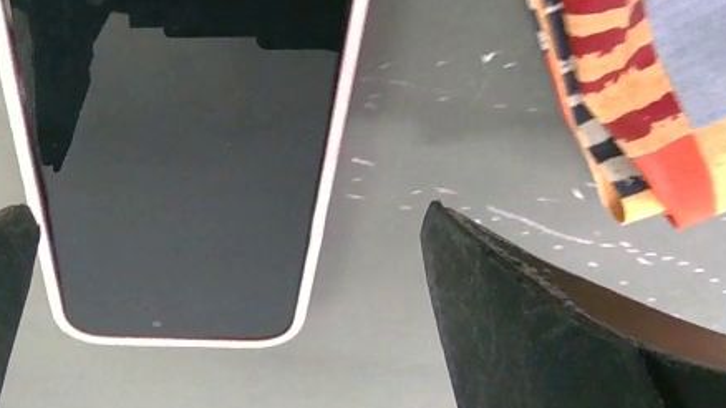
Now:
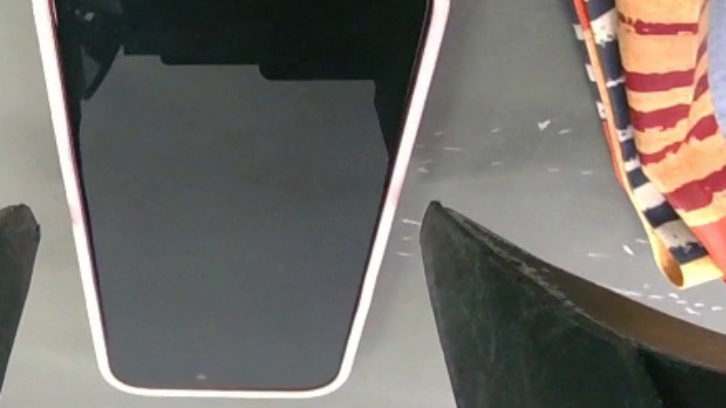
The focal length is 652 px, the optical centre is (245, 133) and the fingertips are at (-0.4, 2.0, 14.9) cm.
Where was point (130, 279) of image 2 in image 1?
[80, 218]
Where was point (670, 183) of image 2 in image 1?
[610, 113]
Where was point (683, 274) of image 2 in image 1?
[625, 209]
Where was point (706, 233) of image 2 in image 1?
[646, 164]
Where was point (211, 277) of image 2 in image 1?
[161, 217]
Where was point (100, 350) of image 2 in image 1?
[53, 296]
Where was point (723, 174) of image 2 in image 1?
[661, 104]
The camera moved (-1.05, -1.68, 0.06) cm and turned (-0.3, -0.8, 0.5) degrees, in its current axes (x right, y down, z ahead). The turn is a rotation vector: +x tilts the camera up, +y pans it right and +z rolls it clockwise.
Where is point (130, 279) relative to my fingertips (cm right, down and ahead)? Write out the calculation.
In image 1: (80, 218)
Lens distortion: small
Without the rotation = (80, 218) rotated by (0.3, 0.8, -0.5) degrees = (90, 216)
Disparity in y = 216 − 279 = -63 px
Pixels from centre = 216 − 133 = 83 px
Depth = (focal length × move down − pixels from centre × move ahead) ÷ disparity = (652 × (-1.68) − 83 × 0.06) ÷ (-63) = (-1095.36 − 4.98) ÷ (-63) = -1100.34 ÷ (-63) = 17.5 cm
Right of the camera = (x − centre x) × depth ÷ focal length = (130 − 245) × 17.5 ÷ 652 = -3.1 cm
Down from the camera = (y − centre y) × depth ÷ focal length = (279 − 133) × 17.5 ÷ 652 = 3.9 cm
From the fingertips = (right, down, depth) − fingertips = (-3.1, 3.9, 17.5) − (-0.4, 2.0, 14.9) = (-2.7, 1.9, 2.6) cm
Would the fingertips close on that exact spot? no
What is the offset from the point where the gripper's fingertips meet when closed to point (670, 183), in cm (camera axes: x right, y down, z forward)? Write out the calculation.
In image 1: (610, 113)
Lens distortion: small
Without the rotation = (610, 113) rotated by (0.3, 0.8, -0.5) degrees = (622, 106)
Disparity in y = 106 − 183 = -77 px
Pixels from centre = 106 − 133 = -27 px
Depth = (focal length × move down − pixels from centre × move ahead) ÷ disparity = (652 × (-1.68) − (-27) × 0.06) ÷ (-77) = (-1095.36 − (-1.62)) ÷ (-77) = -1093.74 ÷ (-77) = 14.2 cm
Right of the camera ≈ 9.4 cm
Down from the camera ≈ 1.1 cm
From the fingertips = (right, down, depth) − fingertips = (9.4, 1.1, 14.2) − (-0.4, 2.0, 14.9) = (9.8, -0.9, -0.7) cm
Would the fingertips close on that exact spot? no
